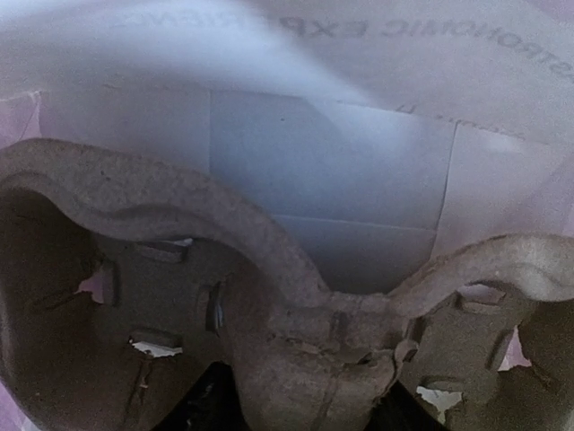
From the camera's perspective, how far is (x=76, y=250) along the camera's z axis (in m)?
0.087

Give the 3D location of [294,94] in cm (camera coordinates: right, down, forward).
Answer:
(0.1, -3.3, 8.0)

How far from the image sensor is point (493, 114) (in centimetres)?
7.9

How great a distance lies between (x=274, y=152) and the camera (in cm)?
8.7

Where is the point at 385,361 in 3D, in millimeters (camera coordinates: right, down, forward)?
(23, 36, 66)

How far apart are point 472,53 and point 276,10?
5.9 centimetres

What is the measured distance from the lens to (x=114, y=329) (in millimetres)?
95

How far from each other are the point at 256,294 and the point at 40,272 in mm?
74

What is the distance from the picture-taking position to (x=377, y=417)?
66mm

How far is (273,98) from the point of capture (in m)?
0.080

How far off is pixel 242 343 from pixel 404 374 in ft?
0.208

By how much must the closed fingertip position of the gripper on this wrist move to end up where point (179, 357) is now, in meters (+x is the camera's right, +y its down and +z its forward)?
(-0.043, -0.002, 0.006)

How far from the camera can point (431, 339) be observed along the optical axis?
0.294 ft

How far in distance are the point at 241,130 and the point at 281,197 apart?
0.023m

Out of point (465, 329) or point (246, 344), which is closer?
point (246, 344)

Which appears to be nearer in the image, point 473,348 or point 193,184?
point 193,184

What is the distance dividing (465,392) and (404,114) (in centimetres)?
10.7

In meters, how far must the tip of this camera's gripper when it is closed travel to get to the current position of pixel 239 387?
0.032

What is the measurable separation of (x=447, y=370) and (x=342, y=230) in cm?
6.8

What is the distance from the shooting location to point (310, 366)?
61 mm

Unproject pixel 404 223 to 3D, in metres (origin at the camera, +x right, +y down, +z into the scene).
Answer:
(0.037, 0.003, 0.095)

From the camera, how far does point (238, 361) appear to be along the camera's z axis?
0.068 m

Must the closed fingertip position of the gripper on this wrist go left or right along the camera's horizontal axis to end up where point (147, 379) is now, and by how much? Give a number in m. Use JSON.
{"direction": "left", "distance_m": 0.053}
